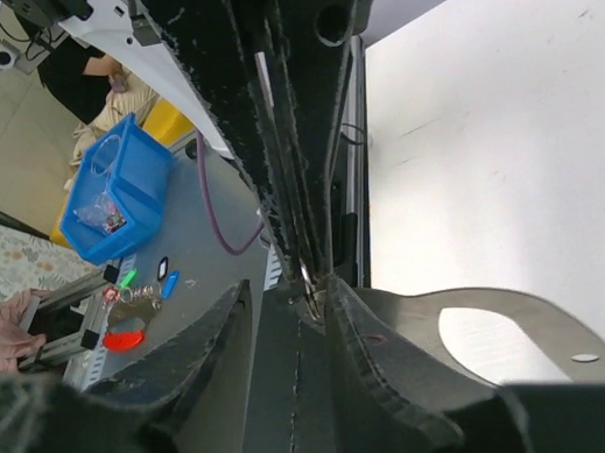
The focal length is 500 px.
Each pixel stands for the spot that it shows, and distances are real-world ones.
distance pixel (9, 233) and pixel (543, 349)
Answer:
2.540 m
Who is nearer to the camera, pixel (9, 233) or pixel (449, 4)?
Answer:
pixel (449, 4)
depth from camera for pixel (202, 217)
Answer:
0.789 m
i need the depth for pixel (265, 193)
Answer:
0.139 m
